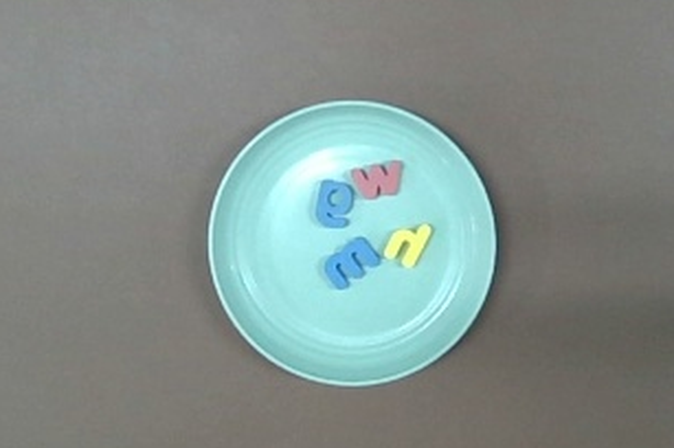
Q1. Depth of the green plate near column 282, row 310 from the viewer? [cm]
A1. about 61.3 centimeters

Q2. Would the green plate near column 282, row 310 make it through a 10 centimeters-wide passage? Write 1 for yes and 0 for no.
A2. 0

